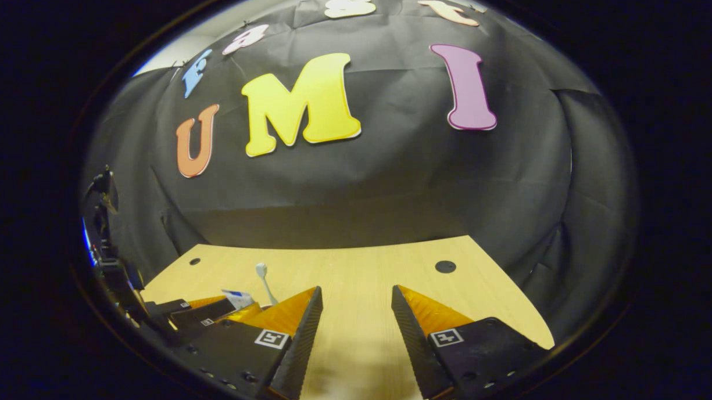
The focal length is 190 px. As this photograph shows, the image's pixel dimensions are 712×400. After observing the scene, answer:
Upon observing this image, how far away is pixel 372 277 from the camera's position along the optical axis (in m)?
0.380

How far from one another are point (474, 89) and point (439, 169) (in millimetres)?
269

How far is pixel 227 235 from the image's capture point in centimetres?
54.7

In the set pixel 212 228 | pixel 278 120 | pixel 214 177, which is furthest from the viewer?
pixel 212 228

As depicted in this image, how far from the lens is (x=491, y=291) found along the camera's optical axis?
255 mm

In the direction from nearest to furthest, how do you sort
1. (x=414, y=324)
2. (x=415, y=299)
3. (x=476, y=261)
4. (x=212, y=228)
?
(x=414, y=324), (x=415, y=299), (x=476, y=261), (x=212, y=228)

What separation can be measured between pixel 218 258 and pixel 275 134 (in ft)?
1.625

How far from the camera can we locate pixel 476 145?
36.6 cm

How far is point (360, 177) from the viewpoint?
43.4 centimetres

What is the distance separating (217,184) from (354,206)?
0.458 meters

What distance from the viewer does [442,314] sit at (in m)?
0.084

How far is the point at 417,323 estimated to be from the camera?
7.8cm

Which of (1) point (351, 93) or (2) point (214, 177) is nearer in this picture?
(1) point (351, 93)

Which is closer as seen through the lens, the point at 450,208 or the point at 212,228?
the point at 450,208

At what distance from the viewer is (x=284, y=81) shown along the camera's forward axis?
1.241 ft

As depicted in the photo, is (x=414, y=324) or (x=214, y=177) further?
(x=214, y=177)

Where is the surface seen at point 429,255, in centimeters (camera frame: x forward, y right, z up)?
(43.2, 18.8, -16.1)

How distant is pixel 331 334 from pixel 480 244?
1.678 ft

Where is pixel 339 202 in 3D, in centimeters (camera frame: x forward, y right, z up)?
(46.7, -4.2, -0.8)

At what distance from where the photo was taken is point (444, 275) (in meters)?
0.344

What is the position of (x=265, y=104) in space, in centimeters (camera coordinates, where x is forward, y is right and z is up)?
(40.3, -24.7, 29.9)

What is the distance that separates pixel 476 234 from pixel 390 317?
39.2 centimetres

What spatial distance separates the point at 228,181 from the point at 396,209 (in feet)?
1.665
